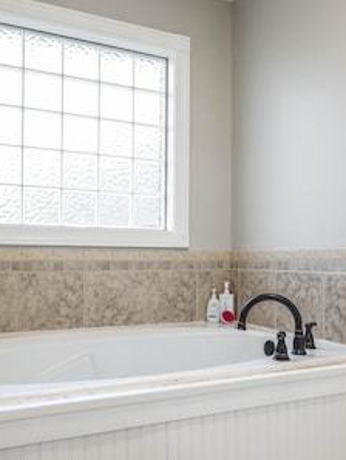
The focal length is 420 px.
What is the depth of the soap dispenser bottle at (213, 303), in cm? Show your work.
Endpoints: (213, 288), (213, 324)
True size ≈ 21.3 cm
Size in the image = 324 - 288 = 36 px
Depth = focal length * true size / size in the image = 420 * 21.3 / 36 = 248.5 cm
